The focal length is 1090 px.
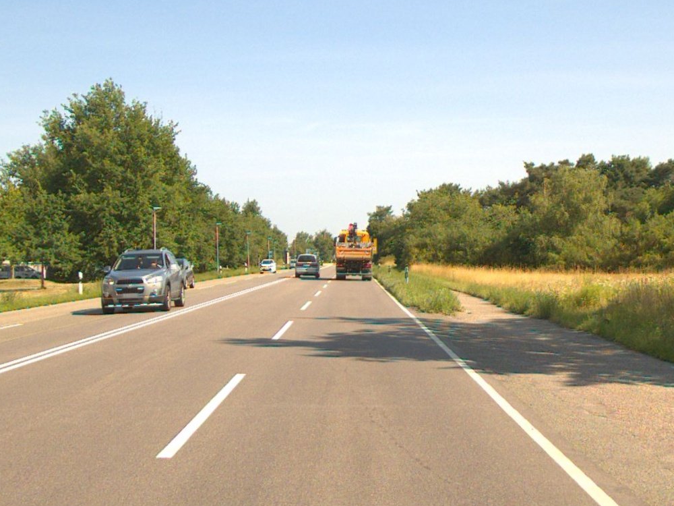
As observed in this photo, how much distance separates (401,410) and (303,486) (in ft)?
12.1

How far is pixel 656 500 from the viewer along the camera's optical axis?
699cm

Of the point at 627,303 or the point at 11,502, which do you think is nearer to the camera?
the point at 11,502

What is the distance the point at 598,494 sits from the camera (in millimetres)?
7169

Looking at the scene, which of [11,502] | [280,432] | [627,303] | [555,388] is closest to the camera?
[11,502]

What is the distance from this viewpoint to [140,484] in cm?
738

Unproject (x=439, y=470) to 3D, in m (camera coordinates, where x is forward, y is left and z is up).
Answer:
(7.99, -0.75, -1.53)

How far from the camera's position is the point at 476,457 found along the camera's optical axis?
849 centimetres

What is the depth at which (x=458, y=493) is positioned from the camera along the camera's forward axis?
7.10 meters

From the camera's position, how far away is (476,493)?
7143mm

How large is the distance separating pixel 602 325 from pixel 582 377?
313 inches

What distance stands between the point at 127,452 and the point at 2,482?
1.25 metres

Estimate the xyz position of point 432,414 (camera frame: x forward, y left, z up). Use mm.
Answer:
(10813, -953, -1531)

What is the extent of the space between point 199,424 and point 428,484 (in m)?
3.25

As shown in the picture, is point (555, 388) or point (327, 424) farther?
point (555, 388)

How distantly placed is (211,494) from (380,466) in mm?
1515

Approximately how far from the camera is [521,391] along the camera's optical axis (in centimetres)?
1297

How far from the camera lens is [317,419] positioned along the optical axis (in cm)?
1043

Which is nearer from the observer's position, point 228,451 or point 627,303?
point 228,451

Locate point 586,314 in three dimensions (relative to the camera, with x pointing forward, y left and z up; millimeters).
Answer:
(27137, -6257, -1480)

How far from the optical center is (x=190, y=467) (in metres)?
8.02

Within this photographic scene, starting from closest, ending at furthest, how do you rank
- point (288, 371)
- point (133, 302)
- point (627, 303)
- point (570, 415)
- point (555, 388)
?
point (570, 415) → point (555, 388) → point (288, 371) → point (627, 303) → point (133, 302)

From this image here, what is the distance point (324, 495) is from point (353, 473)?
0.77 metres
